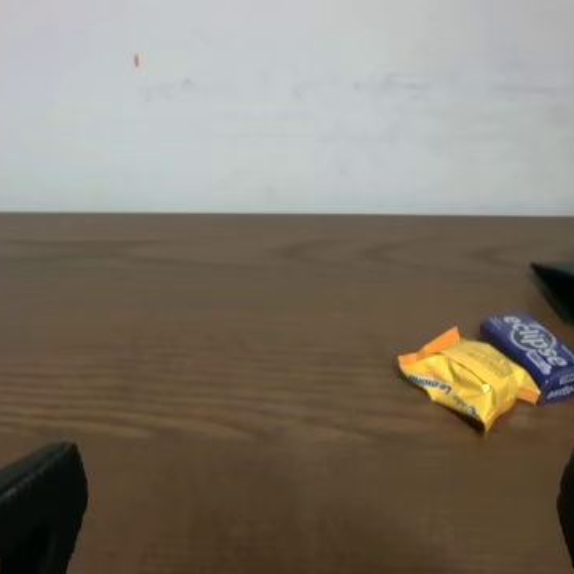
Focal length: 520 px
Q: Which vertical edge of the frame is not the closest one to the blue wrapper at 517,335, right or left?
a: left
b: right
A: a
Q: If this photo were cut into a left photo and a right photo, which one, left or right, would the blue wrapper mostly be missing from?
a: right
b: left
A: b
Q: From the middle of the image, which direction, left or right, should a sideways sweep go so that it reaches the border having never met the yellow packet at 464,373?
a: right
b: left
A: b
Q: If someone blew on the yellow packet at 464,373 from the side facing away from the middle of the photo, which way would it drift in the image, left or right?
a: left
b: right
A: a
